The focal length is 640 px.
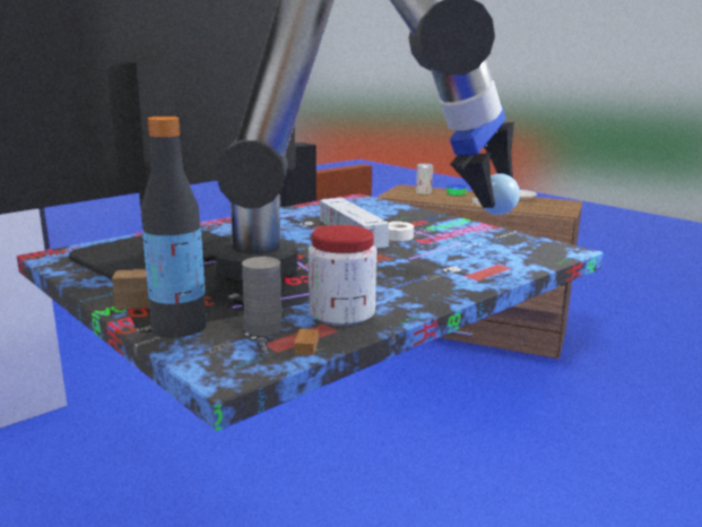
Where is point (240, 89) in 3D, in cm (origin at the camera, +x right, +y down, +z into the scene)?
(-17.6, -27.6, 101.5)

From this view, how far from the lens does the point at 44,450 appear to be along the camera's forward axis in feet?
6.24

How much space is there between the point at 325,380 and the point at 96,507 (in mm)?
1305

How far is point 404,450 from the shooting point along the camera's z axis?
6.301 ft

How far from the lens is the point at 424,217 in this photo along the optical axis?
121.8 cm

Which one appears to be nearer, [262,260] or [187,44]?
[262,260]

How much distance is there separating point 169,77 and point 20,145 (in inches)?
8.49

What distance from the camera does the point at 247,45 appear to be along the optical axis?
3.301 feet

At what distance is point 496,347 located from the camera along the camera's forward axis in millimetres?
2600

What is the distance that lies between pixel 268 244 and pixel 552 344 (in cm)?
188.5

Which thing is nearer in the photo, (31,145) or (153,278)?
(153,278)

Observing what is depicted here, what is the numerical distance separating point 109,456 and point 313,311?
141.7 centimetres

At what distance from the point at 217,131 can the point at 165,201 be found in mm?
379

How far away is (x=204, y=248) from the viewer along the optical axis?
0.98 m

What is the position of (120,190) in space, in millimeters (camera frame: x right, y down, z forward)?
(-327, -103, 905)

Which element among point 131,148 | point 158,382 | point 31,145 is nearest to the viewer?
point 158,382

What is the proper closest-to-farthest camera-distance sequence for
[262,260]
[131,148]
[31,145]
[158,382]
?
[158,382]
[262,260]
[31,145]
[131,148]

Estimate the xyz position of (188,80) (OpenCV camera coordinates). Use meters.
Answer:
(-0.241, -0.270, 0.944)

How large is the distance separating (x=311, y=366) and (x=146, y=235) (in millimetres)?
221

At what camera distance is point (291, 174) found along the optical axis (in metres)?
2.90

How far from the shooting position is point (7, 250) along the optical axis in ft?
6.21

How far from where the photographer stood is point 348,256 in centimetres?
70.2
